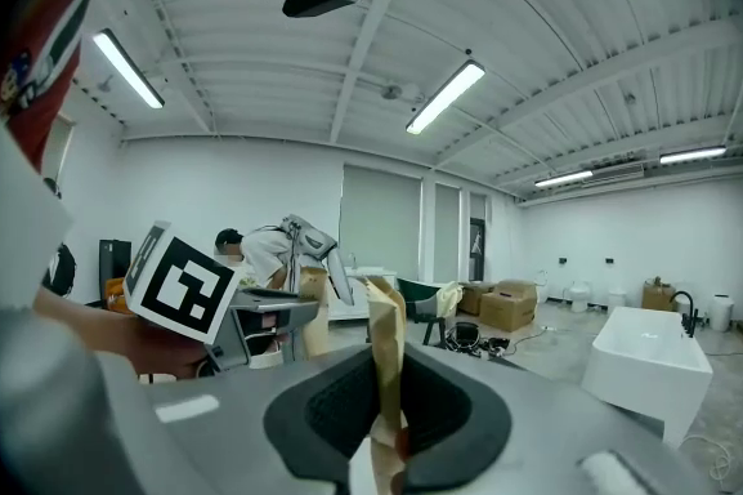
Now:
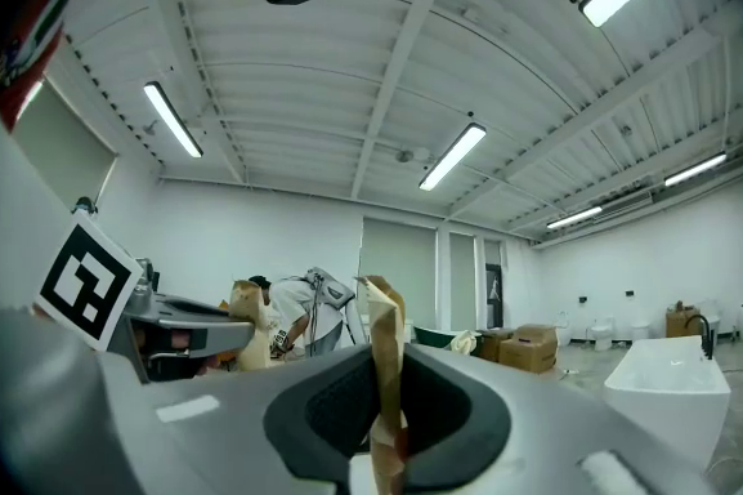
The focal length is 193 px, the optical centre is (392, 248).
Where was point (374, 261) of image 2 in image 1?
[354, 211]
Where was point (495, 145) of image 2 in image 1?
[491, 89]
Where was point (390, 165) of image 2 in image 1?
[374, 105]
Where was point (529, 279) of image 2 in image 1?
[512, 235]
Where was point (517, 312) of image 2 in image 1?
[498, 267]
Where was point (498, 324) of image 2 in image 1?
[479, 277]
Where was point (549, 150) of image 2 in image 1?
[548, 103]
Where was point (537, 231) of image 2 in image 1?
[524, 188]
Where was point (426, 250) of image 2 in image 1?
[410, 201]
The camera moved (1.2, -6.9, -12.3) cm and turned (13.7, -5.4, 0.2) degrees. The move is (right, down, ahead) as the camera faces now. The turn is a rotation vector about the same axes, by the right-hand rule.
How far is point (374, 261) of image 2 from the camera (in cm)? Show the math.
Same point in image 1: (354, 211)
Lens distortion: small
With the camera's turn undone = (354, 211) rotated by (-13.7, 5.4, -0.2) degrees = (373, 258)
Parallax in y = 258 - 261 = -3 px, too small to triangulate
Estimated depth ≈ 335.9 cm
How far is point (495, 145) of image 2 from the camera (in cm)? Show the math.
Same point in image 1: (491, 89)
Lens distortion: too large to triangulate
Estimated depth ≈ 203.5 cm
